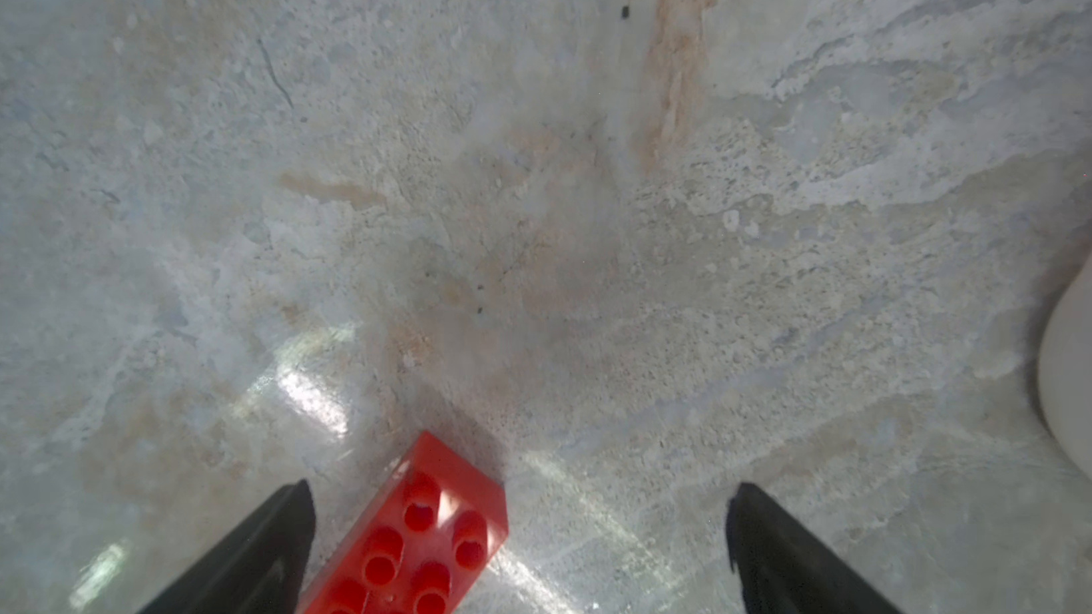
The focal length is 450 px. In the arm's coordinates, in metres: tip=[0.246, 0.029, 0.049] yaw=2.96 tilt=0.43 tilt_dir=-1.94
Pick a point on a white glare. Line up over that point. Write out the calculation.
White glare: pixel (100, 570)
Spot straight below the gripper: (502, 424)
Error right in the picture ≈ -0.115 m
Error up in the picture ≈ -0.034 m
Picture right, in the arm's axes = (cos(yaw), sin(yaw)) = (cos(2.96), sin(2.96)) = (-0.984, 0.181)
Picture up, in the arm's axes = (-sin(yaw), cos(yaw)) = (-0.181, -0.984)
Move = error right × picture right + error up × picture up = -0.115 × (-0.984, 0.181) + (-0.034) × (-0.181, -0.984) = (0.119, 0.013) m
Target = tip + move = (0.246, 0.029) + (0.119, 0.013) = (0.365, 0.042) m
Length of the move = √(0.119² + 0.013²) = 0.120 m
Lined up to begin with (within 0.02 m)? 0.120 ≥ 0.02, so no
